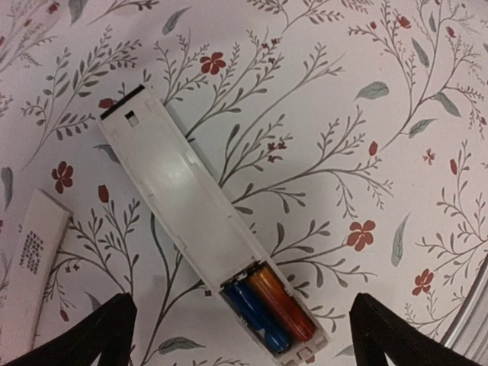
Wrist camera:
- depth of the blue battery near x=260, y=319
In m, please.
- ~0.102 m
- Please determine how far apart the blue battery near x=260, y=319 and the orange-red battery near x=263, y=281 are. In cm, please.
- ~1.8 cm
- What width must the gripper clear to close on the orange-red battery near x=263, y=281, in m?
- ~0.011 m
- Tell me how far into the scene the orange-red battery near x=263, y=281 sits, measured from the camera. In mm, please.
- ~103 mm
